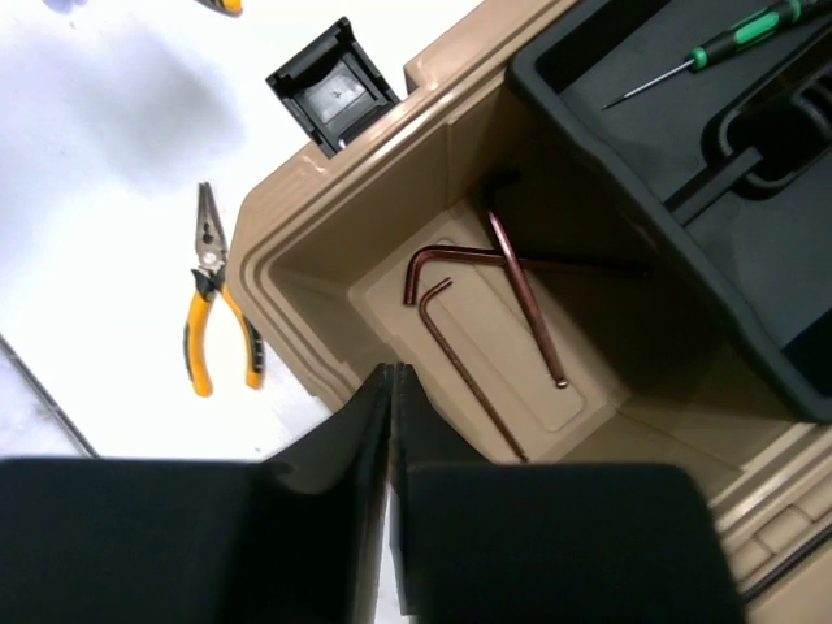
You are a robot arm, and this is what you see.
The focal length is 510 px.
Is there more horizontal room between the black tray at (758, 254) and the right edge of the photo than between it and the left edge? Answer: No
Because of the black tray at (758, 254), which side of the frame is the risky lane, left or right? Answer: Right
